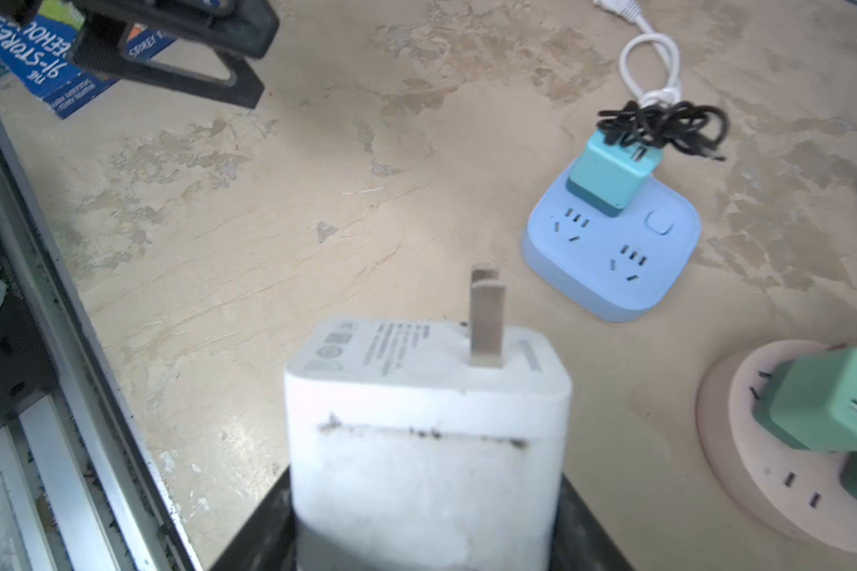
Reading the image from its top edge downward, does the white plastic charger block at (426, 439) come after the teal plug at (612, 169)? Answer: yes
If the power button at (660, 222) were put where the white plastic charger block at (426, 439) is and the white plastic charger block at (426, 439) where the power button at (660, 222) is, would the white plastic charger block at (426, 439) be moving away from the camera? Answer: yes
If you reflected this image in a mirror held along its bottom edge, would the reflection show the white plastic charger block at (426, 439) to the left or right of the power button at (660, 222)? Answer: left
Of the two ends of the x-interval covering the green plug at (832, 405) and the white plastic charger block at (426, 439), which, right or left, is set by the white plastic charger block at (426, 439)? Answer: left
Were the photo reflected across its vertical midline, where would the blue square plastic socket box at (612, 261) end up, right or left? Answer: left
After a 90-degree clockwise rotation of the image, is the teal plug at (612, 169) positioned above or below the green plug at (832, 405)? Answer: above
